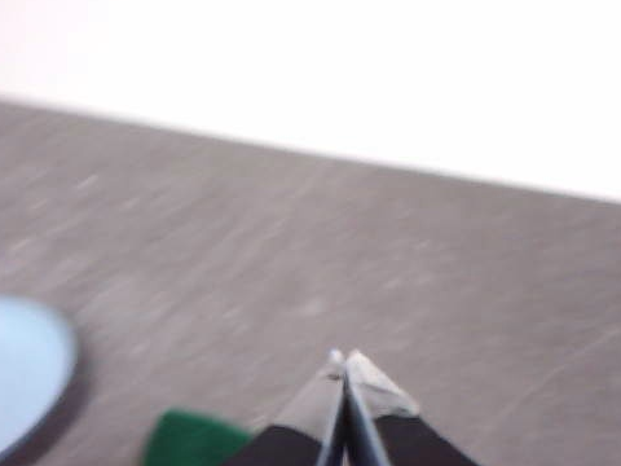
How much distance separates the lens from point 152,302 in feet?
1.81

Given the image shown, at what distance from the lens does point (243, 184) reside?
0.76 m

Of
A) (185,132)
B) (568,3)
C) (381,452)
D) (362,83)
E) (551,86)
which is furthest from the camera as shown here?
(185,132)

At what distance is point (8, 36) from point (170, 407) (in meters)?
0.73

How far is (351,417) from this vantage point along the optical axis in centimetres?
11.1

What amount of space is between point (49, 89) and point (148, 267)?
0.50 meters

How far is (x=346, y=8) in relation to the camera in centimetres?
74.8

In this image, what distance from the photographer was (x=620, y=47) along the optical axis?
0.67 metres

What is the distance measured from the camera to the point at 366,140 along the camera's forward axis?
82.3cm

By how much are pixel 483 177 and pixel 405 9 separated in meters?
0.24

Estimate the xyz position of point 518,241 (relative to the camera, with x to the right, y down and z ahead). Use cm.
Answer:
(24.0, 1.0, 66.1)

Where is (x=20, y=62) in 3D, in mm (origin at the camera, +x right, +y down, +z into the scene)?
(-445, -261, 943)

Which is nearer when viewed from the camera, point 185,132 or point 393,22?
point 393,22

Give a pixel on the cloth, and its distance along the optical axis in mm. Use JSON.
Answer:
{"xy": [190, 449], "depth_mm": 367}

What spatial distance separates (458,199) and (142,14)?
50.2 cm

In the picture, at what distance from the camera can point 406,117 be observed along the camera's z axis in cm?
79.0

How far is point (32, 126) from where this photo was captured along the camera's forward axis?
0.90 metres

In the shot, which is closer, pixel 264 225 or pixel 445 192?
pixel 264 225
